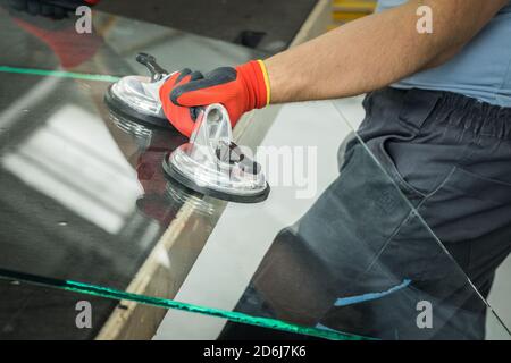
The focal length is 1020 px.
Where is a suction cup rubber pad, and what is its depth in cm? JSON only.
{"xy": [210, 192], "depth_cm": 118.9}
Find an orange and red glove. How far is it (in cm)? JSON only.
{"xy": [215, 91], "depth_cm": 118.7}
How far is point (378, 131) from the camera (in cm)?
131.3
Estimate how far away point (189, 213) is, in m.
1.156
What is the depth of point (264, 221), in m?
1.188
